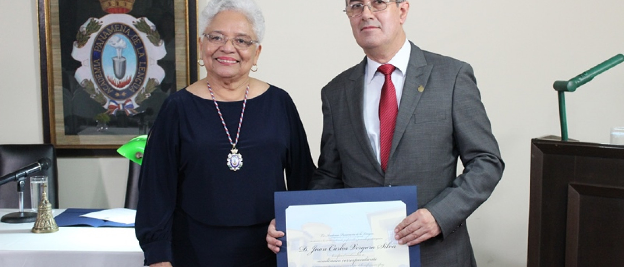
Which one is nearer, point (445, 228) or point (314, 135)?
point (445, 228)

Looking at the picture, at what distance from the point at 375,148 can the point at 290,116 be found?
310 mm

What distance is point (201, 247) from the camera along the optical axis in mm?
1665

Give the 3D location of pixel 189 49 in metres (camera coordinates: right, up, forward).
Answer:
(-0.78, 0.54, 3.66)

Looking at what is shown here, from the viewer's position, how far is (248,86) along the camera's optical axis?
5.83 feet

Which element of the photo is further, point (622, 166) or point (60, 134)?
point (60, 134)

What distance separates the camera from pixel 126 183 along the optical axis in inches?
149

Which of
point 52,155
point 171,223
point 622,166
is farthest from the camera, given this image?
point 52,155

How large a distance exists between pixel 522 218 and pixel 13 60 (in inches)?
134

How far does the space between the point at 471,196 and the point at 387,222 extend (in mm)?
233

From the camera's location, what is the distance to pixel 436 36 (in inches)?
137

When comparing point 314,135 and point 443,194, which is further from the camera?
point 314,135

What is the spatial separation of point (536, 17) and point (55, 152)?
3.00m

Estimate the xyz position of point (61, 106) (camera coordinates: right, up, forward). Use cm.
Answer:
(-164, 18, 376)

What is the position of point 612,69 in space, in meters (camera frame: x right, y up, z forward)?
(1.74, 0.37, 3.31)

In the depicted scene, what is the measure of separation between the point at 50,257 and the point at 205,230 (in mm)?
965

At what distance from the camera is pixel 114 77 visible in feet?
12.2

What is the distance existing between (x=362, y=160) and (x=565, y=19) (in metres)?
2.30

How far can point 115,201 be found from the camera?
3.85 meters

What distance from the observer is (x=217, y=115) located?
5.53 feet

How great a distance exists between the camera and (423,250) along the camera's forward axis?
157 centimetres

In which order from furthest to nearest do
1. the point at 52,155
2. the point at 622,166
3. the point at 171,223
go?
1. the point at 52,155
2. the point at 171,223
3. the point at 622,166

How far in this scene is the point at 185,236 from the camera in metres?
1.68
